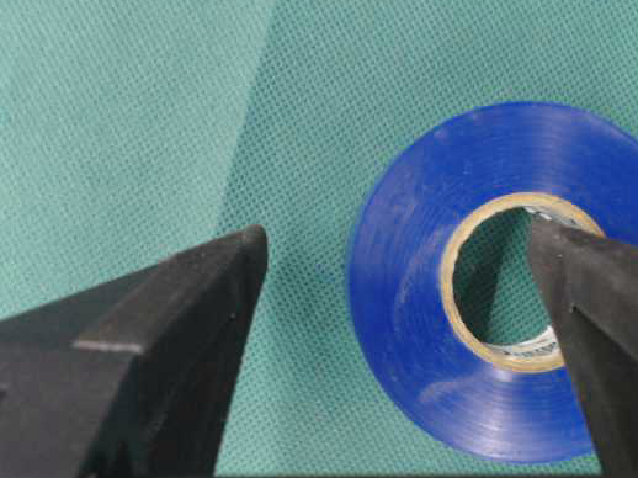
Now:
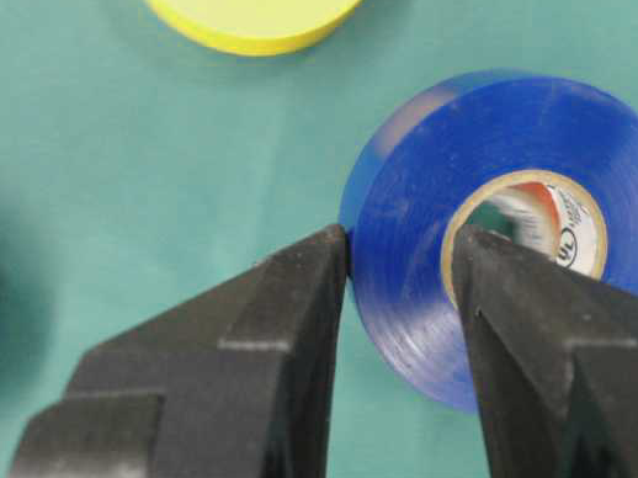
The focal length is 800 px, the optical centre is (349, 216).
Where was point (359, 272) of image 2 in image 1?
moved
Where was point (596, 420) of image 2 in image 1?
on the gripper
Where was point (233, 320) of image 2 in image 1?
on the gripper
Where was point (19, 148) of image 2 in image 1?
out of view
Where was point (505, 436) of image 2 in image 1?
on the gripper
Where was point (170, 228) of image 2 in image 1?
out of view
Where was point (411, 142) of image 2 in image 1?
moved
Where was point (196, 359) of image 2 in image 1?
on the gripper
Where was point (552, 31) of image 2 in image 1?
out of view
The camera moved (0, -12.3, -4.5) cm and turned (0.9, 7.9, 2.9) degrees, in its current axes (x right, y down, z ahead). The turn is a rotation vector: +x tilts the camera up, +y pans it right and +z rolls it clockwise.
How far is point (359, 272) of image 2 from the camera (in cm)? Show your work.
In image 1: it moved, so can't triangulate
Depth by eye ≈ 15.3 cm
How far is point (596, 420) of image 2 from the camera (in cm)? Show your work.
In image 1: it moves with the camera, so can't triangulate
Depth by eye ≈ 7.6 cm
